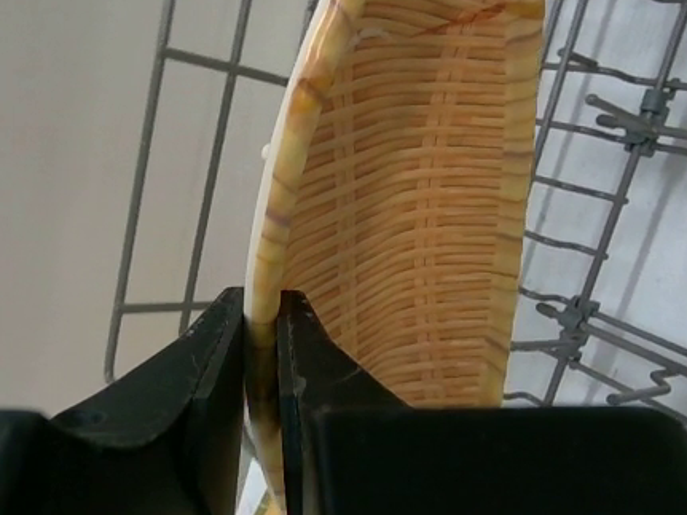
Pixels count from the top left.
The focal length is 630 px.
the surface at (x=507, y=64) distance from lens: 0.165 m
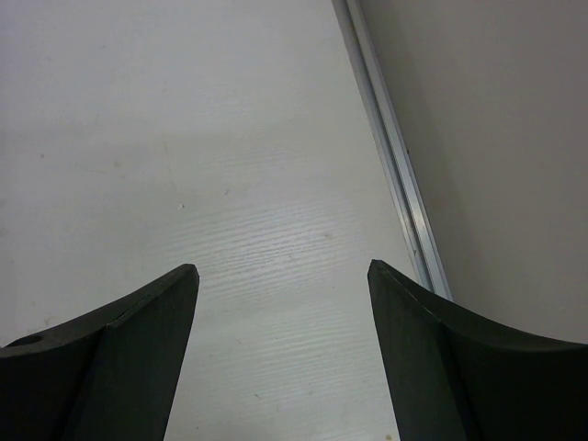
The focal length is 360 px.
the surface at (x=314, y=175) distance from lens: 0.316 m
